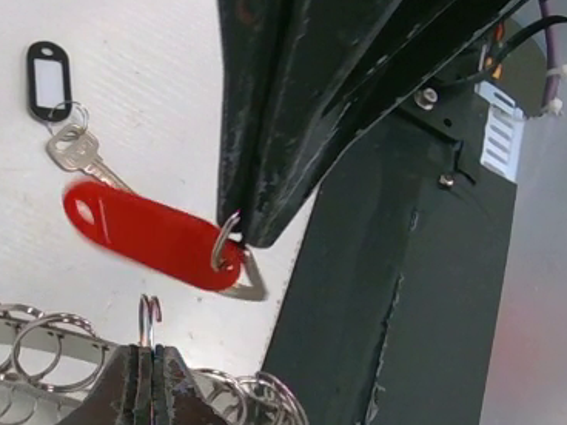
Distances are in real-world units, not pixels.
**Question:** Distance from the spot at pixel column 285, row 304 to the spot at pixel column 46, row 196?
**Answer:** 0.130 metres

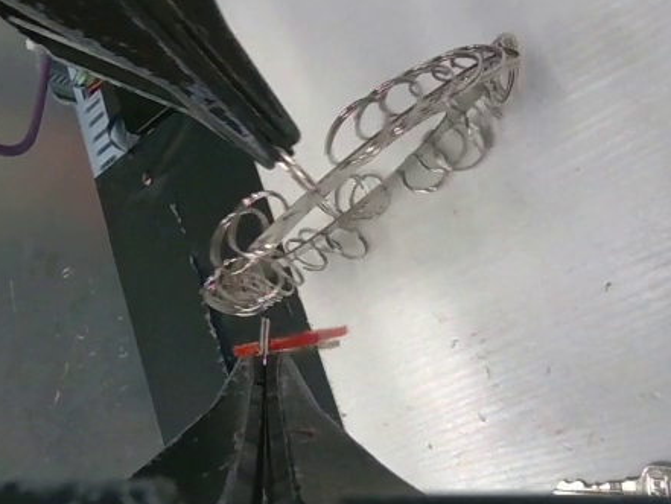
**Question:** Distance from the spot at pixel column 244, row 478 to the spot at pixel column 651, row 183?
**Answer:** 0.239 metres

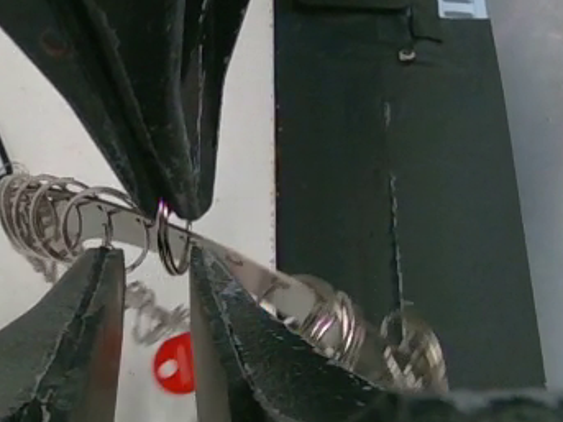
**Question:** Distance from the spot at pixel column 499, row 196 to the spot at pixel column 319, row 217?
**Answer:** 0.096 metres

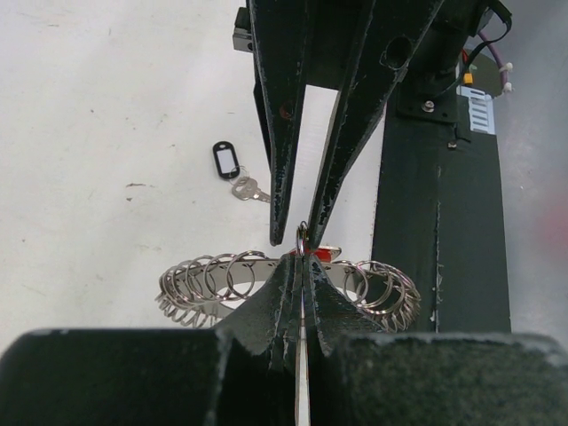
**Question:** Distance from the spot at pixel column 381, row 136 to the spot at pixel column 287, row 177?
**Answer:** 0.302 metres

